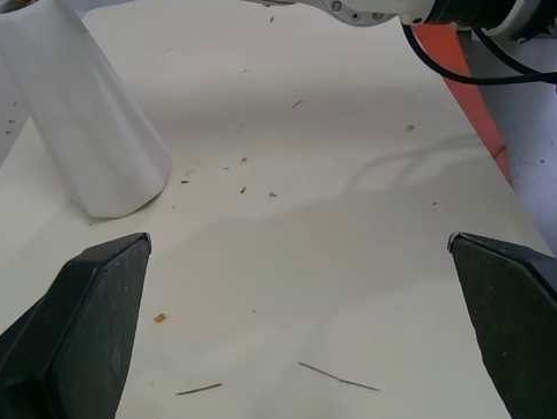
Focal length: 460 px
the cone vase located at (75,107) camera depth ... 26.9cm
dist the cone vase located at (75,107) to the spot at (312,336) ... 19.2cm
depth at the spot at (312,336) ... 23.4cm
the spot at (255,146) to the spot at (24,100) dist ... 16.2cm
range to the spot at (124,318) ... 8.4cm
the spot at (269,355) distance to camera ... 23.1cm
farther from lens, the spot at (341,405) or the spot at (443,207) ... the spot at (443,207)
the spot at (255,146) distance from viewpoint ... 35.5cm
